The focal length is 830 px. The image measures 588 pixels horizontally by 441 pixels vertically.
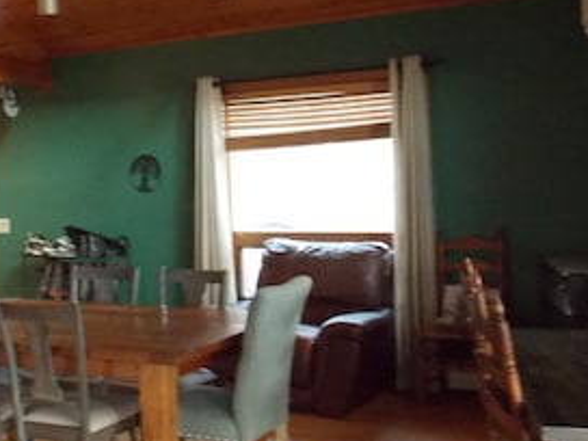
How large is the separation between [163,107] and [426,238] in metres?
2.22

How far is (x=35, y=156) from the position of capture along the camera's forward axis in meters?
6.74

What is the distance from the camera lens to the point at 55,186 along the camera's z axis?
669 centimetres

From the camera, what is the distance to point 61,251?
20.4 ft

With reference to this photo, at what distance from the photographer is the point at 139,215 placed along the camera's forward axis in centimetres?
644

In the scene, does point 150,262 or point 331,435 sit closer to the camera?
point 331,435

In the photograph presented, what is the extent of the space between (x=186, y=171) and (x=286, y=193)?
78cm

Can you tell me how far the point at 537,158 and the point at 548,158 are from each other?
0.06m

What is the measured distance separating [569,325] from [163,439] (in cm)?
228

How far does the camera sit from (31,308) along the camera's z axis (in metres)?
3.17

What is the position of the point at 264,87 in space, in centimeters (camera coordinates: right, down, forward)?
(-22, -95, 598)

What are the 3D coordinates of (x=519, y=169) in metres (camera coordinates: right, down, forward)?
(1.38, -0.33, 5.53)

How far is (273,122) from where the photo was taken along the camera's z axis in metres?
6.05

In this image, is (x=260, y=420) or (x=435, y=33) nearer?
(x=260, y=420)

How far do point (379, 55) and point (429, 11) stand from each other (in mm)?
417

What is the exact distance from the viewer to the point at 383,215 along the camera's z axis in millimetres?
5890

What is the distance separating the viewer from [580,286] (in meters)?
4.39

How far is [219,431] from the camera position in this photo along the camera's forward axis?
10.9 ft

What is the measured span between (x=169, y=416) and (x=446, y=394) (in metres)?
2.62

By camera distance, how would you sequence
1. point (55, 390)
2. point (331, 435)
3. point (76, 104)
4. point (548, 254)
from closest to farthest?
point (55, 390)
point (331, 435)
point (548, 254)
point (76, 104)

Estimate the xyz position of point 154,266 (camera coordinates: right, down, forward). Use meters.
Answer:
(-1.08, 0.36, 6.41)

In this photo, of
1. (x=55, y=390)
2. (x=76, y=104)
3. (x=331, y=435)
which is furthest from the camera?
(x=76, y=104)

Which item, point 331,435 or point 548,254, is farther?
point 548,254
